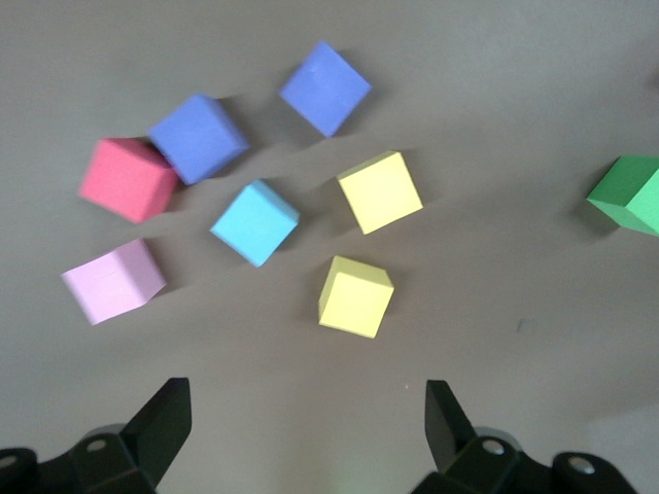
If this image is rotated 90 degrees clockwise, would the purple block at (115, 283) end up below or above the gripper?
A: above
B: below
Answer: A
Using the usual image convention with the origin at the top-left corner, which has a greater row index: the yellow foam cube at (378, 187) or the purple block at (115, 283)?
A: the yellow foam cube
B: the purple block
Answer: B
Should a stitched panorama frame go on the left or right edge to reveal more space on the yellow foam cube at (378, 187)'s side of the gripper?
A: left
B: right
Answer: B
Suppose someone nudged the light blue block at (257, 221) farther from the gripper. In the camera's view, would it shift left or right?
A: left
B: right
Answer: A
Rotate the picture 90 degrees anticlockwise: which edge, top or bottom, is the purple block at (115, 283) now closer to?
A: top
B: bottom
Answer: B
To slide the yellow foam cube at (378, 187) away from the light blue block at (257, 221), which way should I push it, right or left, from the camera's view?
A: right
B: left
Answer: A
